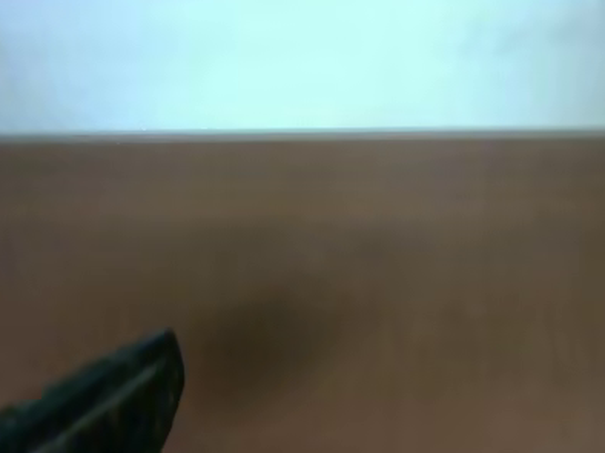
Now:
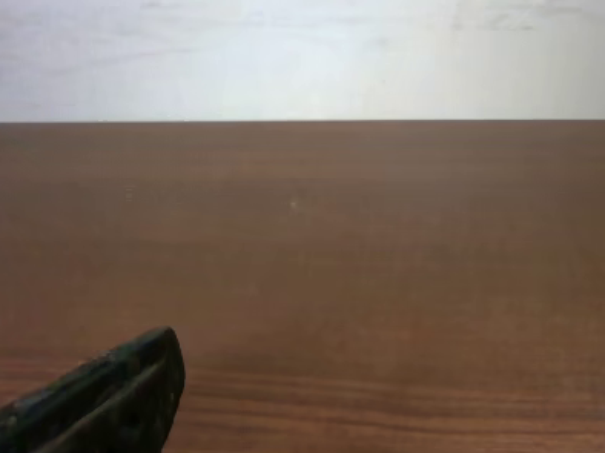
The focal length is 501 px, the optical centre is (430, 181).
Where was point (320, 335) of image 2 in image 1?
[347, 425]
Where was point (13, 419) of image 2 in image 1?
on the gripper
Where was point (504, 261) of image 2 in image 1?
[509, 336]
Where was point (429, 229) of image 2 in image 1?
[440, 292]
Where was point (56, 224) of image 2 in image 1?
[96, 281]
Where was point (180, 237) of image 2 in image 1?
[212, 300]
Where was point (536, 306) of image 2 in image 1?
[536, 393]
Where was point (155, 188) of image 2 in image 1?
[180, 231]
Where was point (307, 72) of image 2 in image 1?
[314, 90]
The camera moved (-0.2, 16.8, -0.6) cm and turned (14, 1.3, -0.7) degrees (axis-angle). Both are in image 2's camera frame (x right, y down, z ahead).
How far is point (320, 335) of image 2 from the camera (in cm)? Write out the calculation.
Same point in image 1: (347, 425)
Lens distortion: small
Corrected for the turn = (347, 425) rotated by (-14, -1.3, 0.7) degrees = (315, 601)
Shift in y = 601 − 335 = 266 px
Pixels from centre = 601 − 181 = 420 px
Depth = (focal length × move down − pixels from centre × move ahead) ÷ shift = (501 × 16.8 − 420 × (-0.6)) ÷ 266 = (8416.8 − (-252)) ÷ 266 = 8668.8 ÷ 266 = 32.6 cm
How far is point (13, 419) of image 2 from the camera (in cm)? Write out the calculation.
Same point in image 1: it moves with the camera, so can't triangulate
Depth by eye ≈ 6.1 cm
